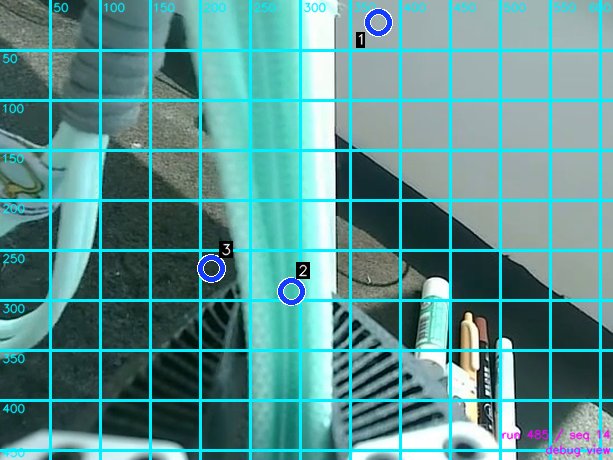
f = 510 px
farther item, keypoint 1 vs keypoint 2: Keypoint 1.
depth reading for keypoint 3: 30.6 cm.
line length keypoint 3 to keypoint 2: 21.6 cm.
